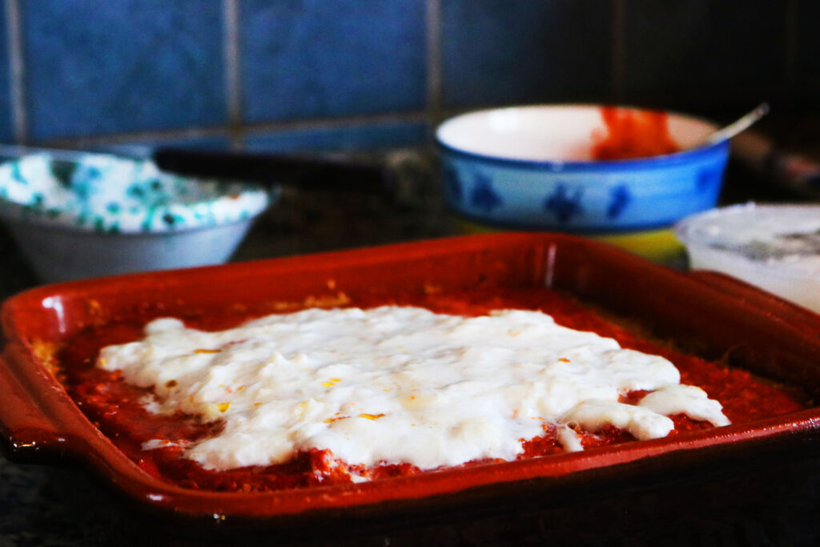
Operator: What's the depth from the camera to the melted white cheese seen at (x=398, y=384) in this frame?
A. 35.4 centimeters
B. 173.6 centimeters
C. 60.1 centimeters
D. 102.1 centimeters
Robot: C
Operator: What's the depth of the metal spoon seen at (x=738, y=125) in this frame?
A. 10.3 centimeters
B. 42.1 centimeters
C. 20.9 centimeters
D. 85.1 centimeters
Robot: D
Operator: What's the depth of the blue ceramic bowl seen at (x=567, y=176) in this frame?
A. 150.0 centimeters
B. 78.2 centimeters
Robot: B
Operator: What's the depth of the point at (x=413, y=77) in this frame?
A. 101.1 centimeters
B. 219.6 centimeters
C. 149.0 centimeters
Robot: A
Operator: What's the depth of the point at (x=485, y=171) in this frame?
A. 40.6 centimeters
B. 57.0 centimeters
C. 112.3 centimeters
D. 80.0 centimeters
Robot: D
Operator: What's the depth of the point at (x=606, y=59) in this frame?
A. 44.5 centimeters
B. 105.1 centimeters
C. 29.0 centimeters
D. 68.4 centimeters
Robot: B
